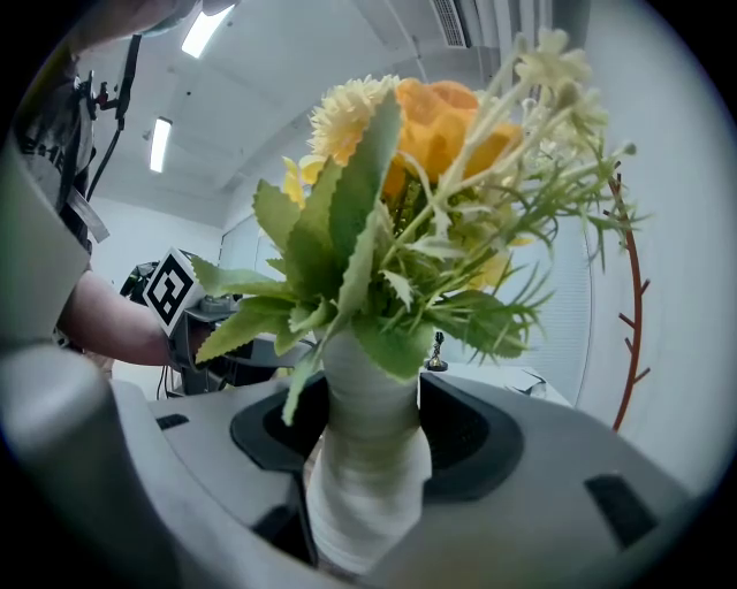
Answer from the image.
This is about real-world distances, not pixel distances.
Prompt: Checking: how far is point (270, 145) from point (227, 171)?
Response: It comes to 1.11 m.

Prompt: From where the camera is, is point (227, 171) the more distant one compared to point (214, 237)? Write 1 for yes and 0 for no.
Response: 0

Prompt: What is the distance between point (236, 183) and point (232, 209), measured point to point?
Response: It's about 0.53 m.

